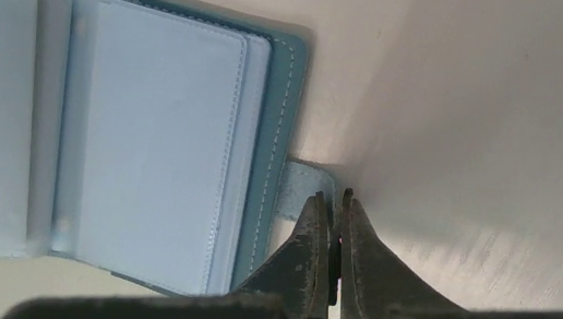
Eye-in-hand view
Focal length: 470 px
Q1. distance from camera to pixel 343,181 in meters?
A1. 0.152 m, roughly.

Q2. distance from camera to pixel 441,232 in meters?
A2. 0.145 m, roughly.

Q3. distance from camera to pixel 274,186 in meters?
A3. 0.159 m, roughly.

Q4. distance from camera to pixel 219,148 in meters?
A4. 0.160 m, roughly.

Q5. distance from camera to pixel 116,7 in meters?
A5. 0.158 m, roughly.

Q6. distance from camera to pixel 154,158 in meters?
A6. 0.169 m, roughly.

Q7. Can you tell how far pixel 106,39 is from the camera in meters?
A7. It's about 0.162 m away.

